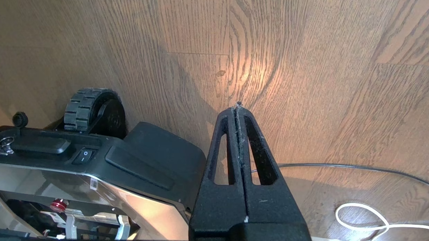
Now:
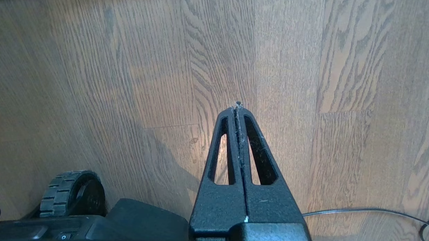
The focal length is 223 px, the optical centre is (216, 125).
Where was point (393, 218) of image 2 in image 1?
[412, 183]
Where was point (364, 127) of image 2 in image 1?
[424, 87]
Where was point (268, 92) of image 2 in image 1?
[320, 27]
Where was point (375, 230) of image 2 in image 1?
[387, 190]
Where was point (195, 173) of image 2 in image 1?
[217, 108]
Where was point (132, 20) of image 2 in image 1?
out of view
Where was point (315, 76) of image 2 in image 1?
[388, 13]
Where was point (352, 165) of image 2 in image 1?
[389, 127]
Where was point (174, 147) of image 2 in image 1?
[198, 78]
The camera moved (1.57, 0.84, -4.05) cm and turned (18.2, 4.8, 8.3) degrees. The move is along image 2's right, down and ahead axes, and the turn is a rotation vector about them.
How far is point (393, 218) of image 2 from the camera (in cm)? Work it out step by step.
Same point in image 1: (412, 183)
Lens distortion: small
Corrected for the turn = (412, 183) rotated by (-18.2, -4.8, -8.3) degrees = (413, 229)
Parallax in x = 413 - 393 = 20 px
Pixels from centre = 413 - 216 = 197 px
Depth = (focal length * move right - pixels from centre * move ahead) / parallax = (223 * 1.57 - 197 * (-4.05)) / 20 = (350.11 - (-797.85)) / 20 = 1147.96 / 20 = 57.4 cm
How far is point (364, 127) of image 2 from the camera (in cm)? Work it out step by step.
Same point in image 1: (424, 87)
Lens distortion: small
Corrected for the turn = (424, 87) rotated by (-18.2, -4.8, -8.3) degrees = (386, 132)
Parallax in x = 386 - 364 = 22 px
Pixels from centre = 386 - 216 = 170 px
Depth = (focal length * move right - pixels from centre * move ahead) / parallax = (223 * 1.57 - 170 * (-4.05)) / 22 = (350.11 - (-688.5)) / 22 = 1038.61 / 22 = 47.2 cm
